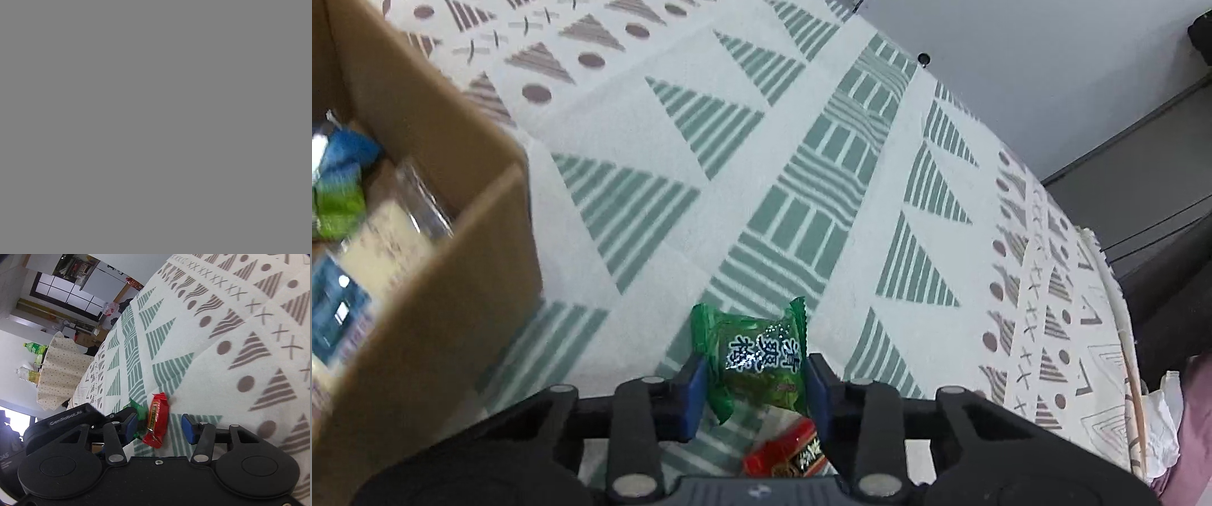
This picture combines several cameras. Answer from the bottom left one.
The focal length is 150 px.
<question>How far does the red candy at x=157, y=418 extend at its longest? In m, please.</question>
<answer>0.068 m</answer>
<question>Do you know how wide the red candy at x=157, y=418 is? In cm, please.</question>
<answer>2.5 cm</answer>
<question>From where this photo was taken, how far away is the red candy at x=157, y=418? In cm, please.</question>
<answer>16.3 cm</answer>
